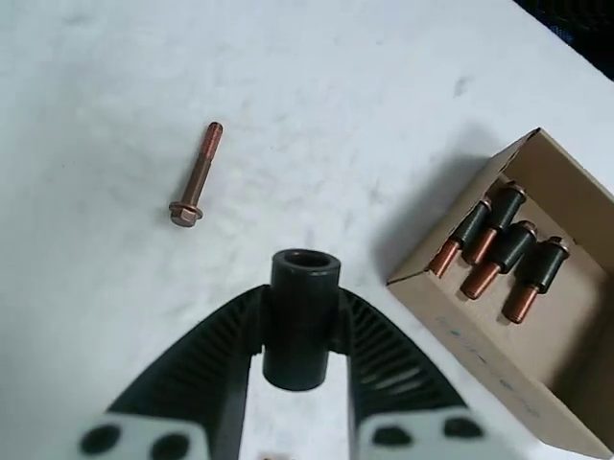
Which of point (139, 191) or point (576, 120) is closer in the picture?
point (139, 191)

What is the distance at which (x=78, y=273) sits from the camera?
250 mm

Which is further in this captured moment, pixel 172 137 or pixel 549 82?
pixel 549 82

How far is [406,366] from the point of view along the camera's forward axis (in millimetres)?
95

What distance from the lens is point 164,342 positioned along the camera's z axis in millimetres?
248

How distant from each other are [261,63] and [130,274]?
0.173 metres

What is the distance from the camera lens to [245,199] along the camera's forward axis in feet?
0.932

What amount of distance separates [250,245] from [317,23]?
0.181 meters

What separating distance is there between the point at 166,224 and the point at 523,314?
9.35 inches

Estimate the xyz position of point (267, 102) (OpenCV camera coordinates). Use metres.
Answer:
(-0.025, -0.086, 0.308)

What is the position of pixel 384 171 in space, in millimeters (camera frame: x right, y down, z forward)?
(59, -38, 312)

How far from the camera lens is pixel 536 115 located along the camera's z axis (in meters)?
0.360

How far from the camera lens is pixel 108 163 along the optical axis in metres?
0.276

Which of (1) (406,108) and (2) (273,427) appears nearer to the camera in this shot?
(2) (273,427)

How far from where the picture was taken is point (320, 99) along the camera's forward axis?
31.7 cm

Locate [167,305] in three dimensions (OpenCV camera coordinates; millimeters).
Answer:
(-79, 48, 255)

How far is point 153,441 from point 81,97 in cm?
27.1

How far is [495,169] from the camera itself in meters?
0.290

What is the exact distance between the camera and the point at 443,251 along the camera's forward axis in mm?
284

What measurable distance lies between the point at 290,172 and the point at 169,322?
4.87 inches

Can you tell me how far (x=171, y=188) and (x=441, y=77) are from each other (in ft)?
0.744
